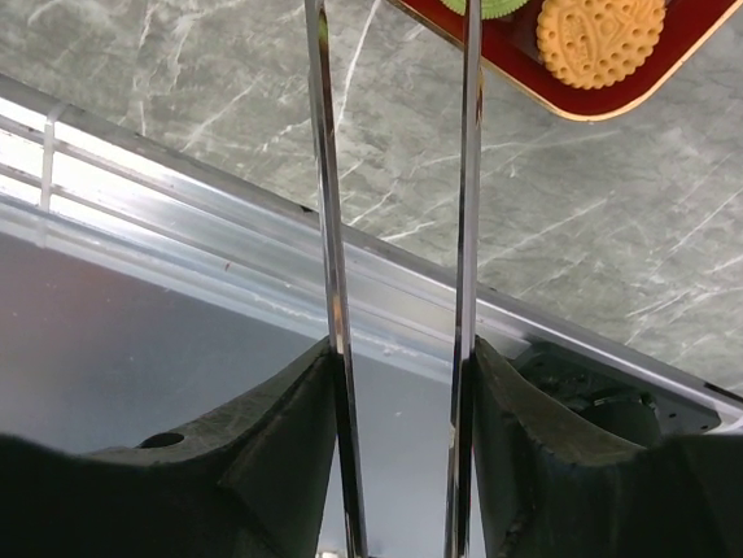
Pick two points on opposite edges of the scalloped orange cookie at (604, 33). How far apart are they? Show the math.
Physical size ≈ 4.8 cm
Edge pixels: (537, 33), (660, 33)
Size in pixels = 660 - 537 = 123 px
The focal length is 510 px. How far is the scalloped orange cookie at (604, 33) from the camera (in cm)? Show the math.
Depth = focal length * physical size / size in pixels = 510 * 4.8 / 123 = 19.9 cm
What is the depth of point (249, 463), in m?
0.073
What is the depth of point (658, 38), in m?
0.201
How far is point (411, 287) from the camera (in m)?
0.317
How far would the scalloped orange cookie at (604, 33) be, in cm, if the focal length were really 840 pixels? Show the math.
Depth = focal length * physical size / size in pixels = 840 * 4.8 / 123 = 32.8 cm
